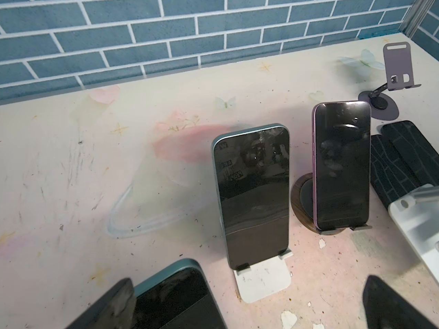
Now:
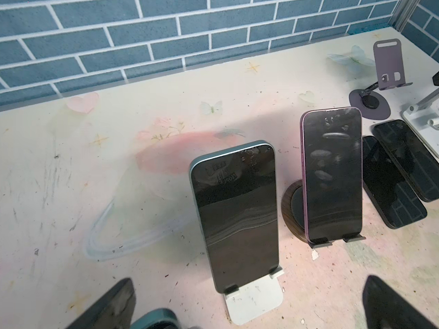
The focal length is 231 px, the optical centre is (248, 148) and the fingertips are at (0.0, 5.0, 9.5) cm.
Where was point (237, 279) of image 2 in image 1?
[248, 259]
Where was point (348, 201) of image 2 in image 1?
[355, 192]
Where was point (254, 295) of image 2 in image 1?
[263, 276]
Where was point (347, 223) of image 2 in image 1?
[355, 213]
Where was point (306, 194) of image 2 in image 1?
[316, 181]
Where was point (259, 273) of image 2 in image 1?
[269, 254]
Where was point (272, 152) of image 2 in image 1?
[287, 137]
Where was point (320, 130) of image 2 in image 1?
[331, 122]
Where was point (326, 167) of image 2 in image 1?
[335, 157]
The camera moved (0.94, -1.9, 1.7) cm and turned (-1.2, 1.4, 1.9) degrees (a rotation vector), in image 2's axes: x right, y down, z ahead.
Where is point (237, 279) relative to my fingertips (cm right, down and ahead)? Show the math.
Same point in image 1: (248, 259)
Lens distortion: small
Corrected for the turn = (248, 259) rotated by (1.2, -1.4, -1.9) degrees = (246, 253)
Parallax in y = 253 − 279 = -26 px
Pixels from centre = 253 − 148 = 105 px
Depth = (focal length × move down − pixels from centre × move ahead) / parallax = (231 × (-1.9) − 105 × 1.7) / (-26) = (-438.9 − 178.5) / (-26) = -617.4 / (-26) = 23.7 cm
Right of the camera ≈ -1.1 cm
Down from the camera ≈ 12.5 cm
From the fingertips = (right, down, depth) − fingertips = (-1.1, 12.5, 23.7) − (0.0, 5.0, 9.5) = (-1.1, 7.5, 14.2) cm
Would the fingertips close on that exact spot? no
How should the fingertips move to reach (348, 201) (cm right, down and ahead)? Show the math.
Same point in image 1: (355, 192)
Lens distortion: small
Corrected for the turn = (355, 192) rotated by (1.2, -1.4, -1.9) degrees = (349, 183)
Parallax in y = 183 − 201 = -18 px
Pixels from centre = 183 − 148 = 35 px
Depth = (focal length × move down − pixels from centre × move ahead) / parallax = (231 × (-1.9) − 35 × 1.7) / (-18) = (-438.9 − 59.5) / (-18) = -498.4 / (-18) = 27.7 cm
Right of the camera ≈ 12.0 cm
Down from the camera ≈ 5.9 cm
From the fingertips = (right, down, depth) − fingertips = (12.0, 5.9, 27.7) − (0.0, 5.0, 9.5) = (12.0, 0.9, 18.2) cm
Would the fingertips close on that exact spot? no
